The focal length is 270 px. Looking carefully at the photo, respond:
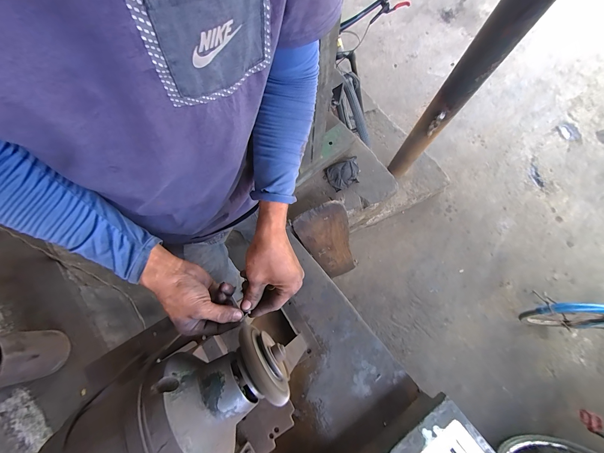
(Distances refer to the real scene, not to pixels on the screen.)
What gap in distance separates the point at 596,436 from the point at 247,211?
8.976 ft

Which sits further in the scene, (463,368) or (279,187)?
(463,368)

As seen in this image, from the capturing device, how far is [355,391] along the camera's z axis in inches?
47.79

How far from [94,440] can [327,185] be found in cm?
128.0

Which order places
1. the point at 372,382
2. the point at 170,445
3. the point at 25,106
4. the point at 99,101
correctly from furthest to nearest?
the point at 372,382, the point at 170,445, the point at 99,101, the point at 25,106

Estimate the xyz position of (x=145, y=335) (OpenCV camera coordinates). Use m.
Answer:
(-0.316, 0.219, 0.540)

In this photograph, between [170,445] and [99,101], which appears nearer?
[99,101]

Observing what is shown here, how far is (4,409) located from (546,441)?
109.55 inches

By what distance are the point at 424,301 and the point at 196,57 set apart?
2.295m

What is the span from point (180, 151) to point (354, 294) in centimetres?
207.1

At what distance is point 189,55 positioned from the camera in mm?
194

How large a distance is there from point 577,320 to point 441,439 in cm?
150.2

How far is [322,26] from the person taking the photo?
0.924 ft

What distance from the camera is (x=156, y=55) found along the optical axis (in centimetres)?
18.3

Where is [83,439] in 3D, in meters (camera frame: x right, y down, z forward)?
(-0.250, 0.244, 0.306)

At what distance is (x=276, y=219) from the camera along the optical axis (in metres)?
0.370

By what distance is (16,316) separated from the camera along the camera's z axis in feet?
2.590

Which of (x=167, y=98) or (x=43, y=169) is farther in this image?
(x=43, y=169)

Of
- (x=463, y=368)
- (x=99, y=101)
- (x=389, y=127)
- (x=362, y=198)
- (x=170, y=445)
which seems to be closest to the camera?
(x=99, y=101)

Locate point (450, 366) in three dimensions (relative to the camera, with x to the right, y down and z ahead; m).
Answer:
(1.081, 1.022, 1.950)

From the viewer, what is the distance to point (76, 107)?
19.6 centimetres

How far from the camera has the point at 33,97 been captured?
17.5 cm

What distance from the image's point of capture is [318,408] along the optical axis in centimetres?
119.7
